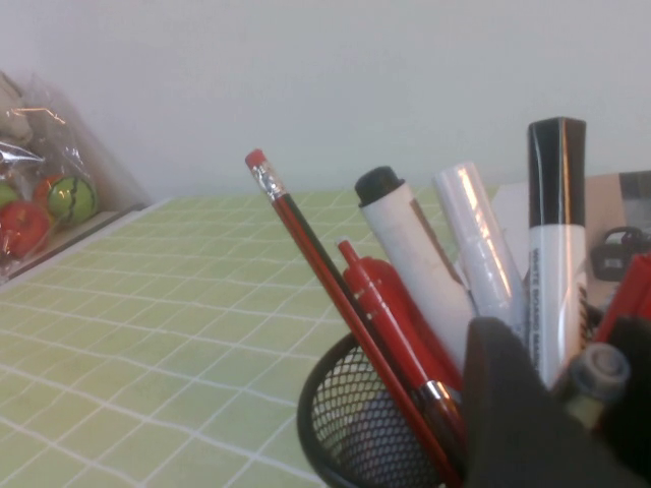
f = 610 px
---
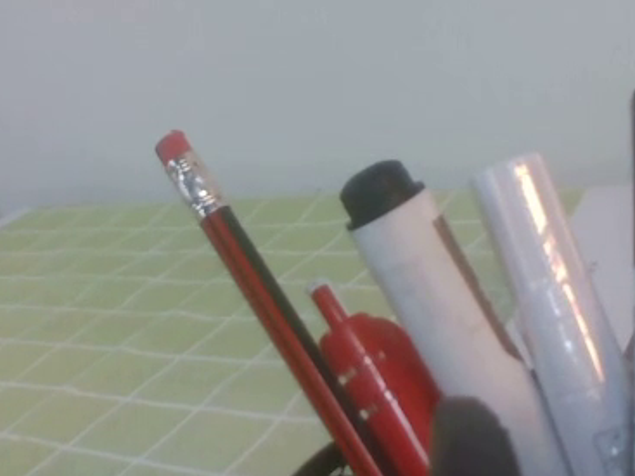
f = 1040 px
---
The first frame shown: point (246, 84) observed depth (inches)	27.9
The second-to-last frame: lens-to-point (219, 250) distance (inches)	24.4
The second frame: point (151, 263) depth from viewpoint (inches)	25.7
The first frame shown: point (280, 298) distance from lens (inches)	18.8
